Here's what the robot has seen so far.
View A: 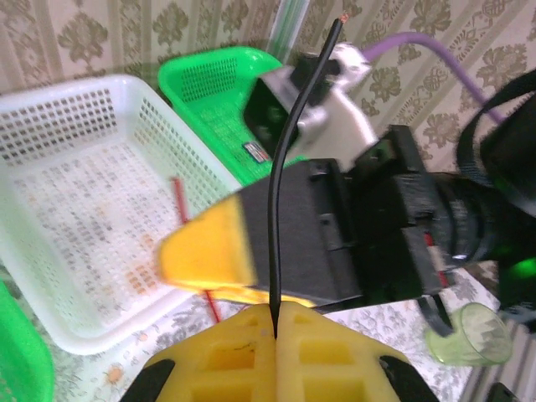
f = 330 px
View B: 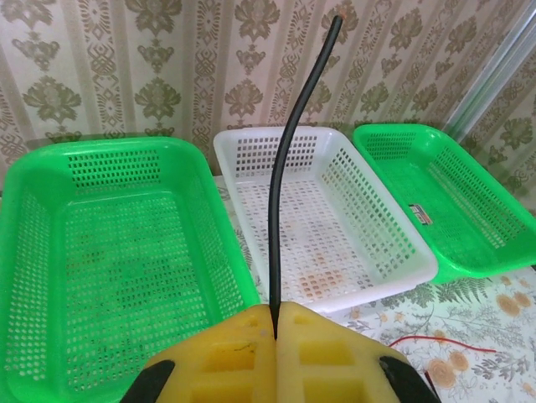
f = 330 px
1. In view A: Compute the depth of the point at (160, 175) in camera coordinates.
21.1 in
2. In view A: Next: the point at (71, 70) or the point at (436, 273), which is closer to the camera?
the point at (436, 273)
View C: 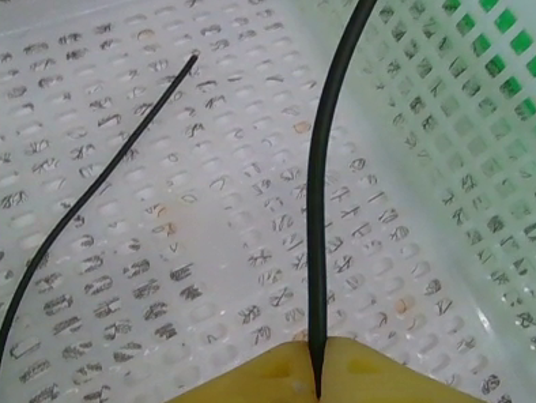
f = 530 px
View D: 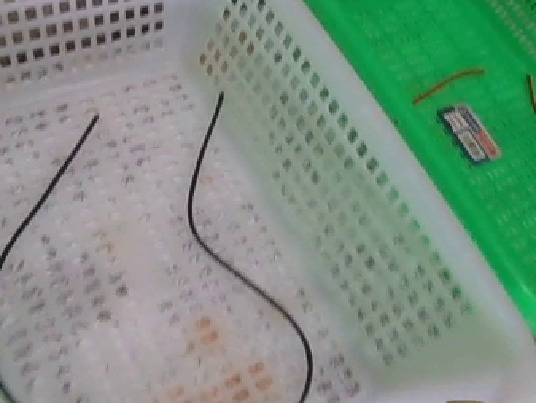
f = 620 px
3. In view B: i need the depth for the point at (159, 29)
17.2 in
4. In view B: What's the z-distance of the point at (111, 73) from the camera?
17.9 in
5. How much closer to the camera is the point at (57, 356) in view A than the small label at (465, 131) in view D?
5.0 in
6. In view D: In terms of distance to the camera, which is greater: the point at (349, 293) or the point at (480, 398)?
the point at (349, 293)
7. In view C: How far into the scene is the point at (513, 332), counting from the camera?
8.9 in
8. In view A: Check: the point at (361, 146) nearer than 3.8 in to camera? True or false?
false
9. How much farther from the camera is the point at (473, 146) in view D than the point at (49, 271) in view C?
10.7 in
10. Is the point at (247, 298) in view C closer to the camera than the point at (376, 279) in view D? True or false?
true
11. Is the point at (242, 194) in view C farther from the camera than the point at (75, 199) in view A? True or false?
false
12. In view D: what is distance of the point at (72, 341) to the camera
13.5 in
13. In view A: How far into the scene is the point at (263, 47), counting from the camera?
29.4 in
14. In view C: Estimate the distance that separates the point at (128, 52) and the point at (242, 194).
3.5 in
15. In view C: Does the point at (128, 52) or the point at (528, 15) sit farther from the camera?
the point at (128, 52)
